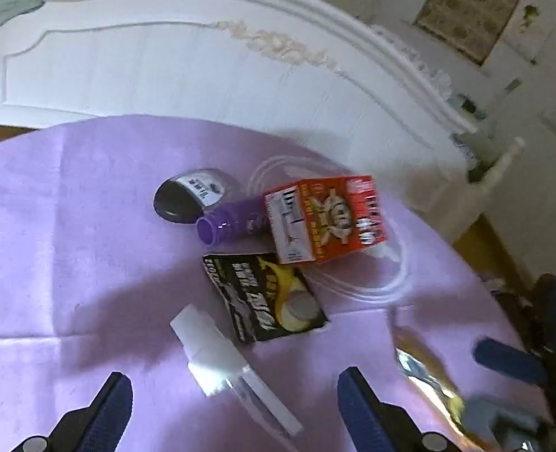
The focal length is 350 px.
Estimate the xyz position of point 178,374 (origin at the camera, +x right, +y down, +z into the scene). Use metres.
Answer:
(-0.043, 0.065, 0.138)

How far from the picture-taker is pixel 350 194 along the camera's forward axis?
0.733 feet

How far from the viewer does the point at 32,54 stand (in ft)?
2.319

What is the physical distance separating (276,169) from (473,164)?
1175 millimetres

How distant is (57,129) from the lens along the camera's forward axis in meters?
0.216

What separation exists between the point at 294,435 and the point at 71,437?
0.353 feet

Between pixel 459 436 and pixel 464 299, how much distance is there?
146 mm

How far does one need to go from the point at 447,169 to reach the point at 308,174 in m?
1.045

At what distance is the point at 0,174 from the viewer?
6.52 inches

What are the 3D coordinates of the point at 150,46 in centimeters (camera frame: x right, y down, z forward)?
(-31.4, -49.3, 79.0)

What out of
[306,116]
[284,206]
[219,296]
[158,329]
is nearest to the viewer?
[158,329]

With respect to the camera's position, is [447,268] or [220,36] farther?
[220,36]

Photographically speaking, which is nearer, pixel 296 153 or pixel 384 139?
pixel 296 153

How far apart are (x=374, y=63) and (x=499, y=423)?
966 millimetres

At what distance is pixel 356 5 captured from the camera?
2467 millimetres

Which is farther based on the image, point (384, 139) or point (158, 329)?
point (384, 139)

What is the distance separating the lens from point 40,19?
0.646 meters

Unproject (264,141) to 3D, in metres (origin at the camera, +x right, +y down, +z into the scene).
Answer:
(-0.012, -0.080, 0.322)

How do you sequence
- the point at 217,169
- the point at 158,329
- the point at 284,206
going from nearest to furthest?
the point at 158,329 → the point at 284,206 → the point at 217,169

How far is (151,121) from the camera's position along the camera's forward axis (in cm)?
27.2

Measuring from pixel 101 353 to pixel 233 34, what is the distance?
2.889 ft

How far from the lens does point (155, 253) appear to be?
0.182 metres

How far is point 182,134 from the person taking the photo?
10.89 inches
